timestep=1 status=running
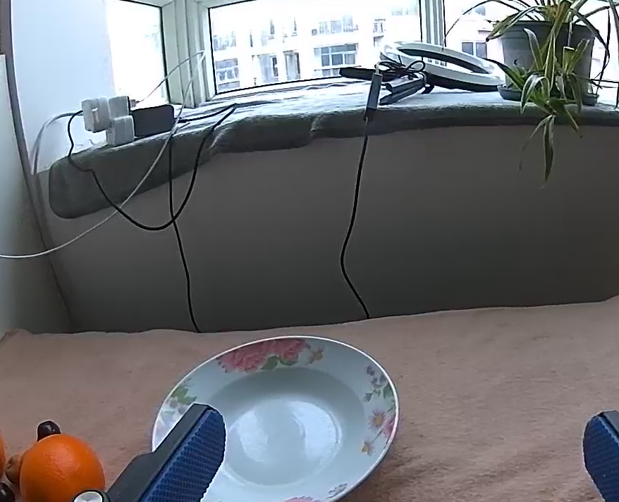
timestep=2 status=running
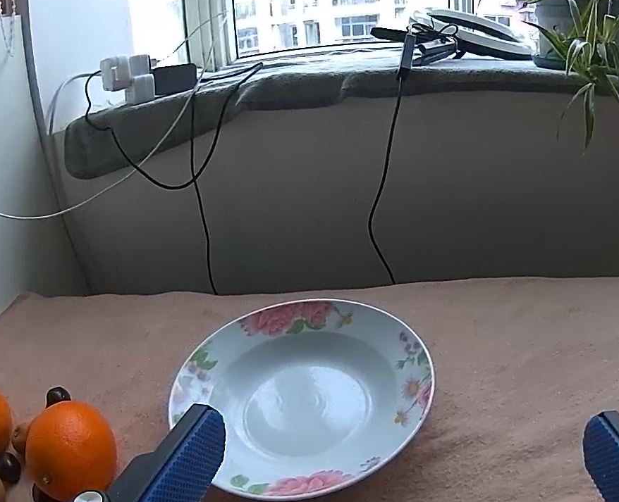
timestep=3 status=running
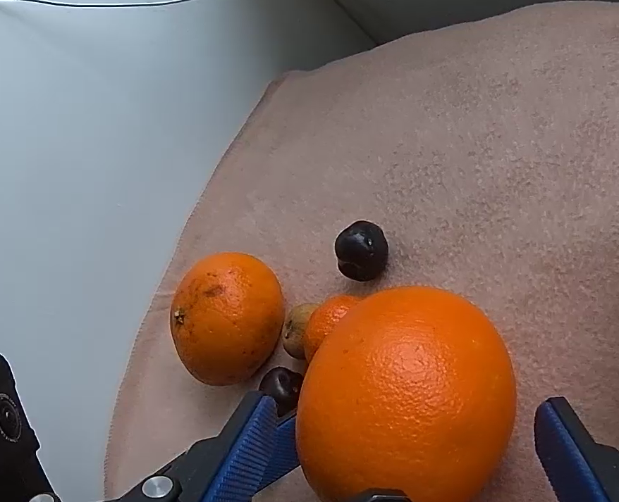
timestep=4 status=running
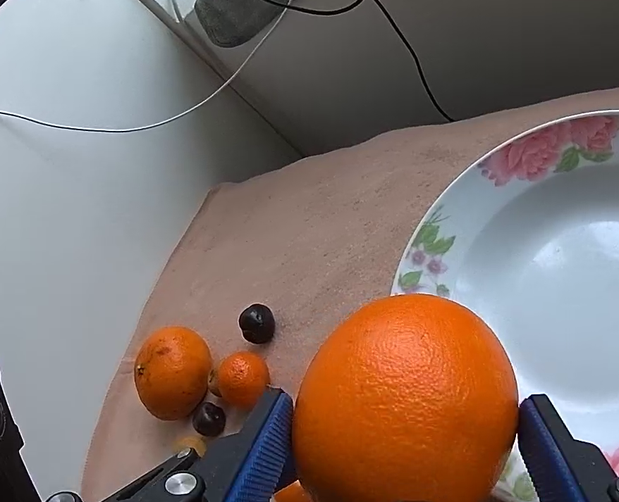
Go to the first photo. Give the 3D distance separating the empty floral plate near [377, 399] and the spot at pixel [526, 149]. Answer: 368mm
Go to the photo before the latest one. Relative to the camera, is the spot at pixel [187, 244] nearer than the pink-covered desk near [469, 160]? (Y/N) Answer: N
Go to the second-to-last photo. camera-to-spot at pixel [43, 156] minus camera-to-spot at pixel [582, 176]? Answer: 163mm
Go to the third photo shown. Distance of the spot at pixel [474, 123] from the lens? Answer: 197mm
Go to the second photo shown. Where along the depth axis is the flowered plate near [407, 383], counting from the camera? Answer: 267mm
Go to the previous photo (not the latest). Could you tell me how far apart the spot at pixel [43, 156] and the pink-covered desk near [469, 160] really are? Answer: 321mm
